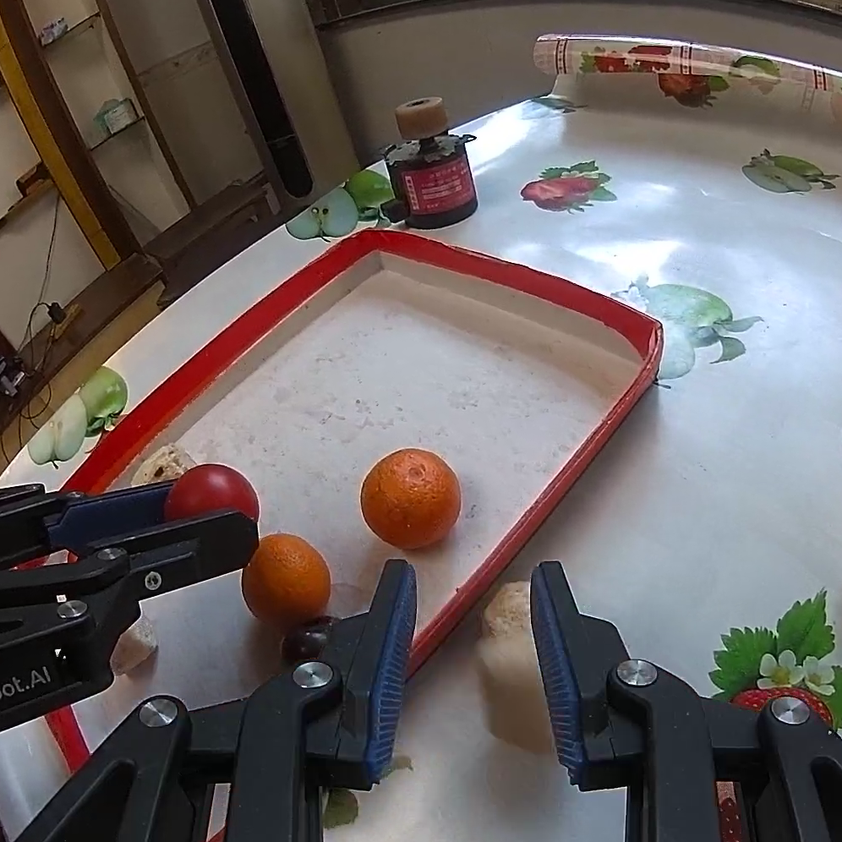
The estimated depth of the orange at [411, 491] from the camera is 177mm.
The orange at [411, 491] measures 35mm across.
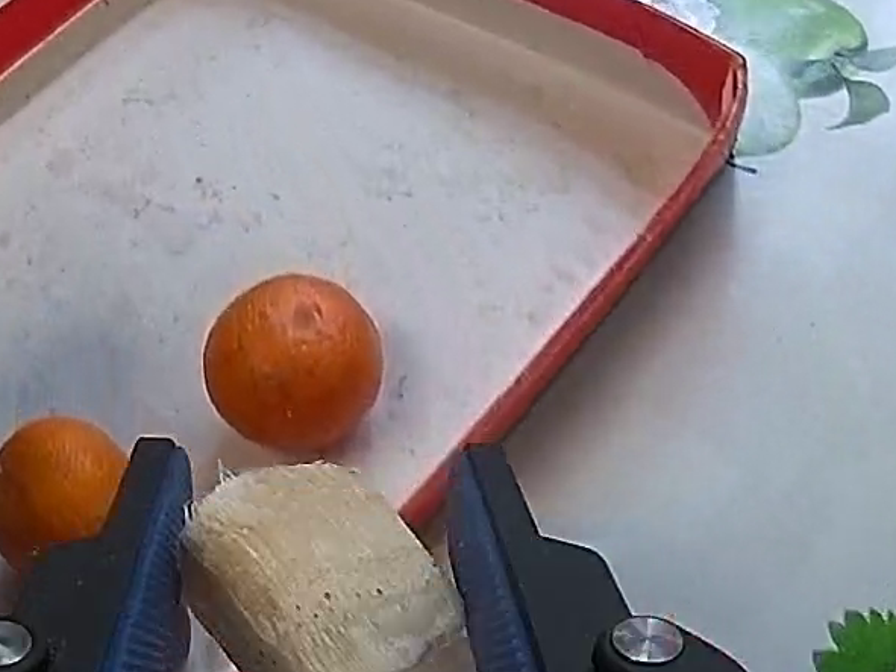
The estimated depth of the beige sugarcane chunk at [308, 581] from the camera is 102mm.
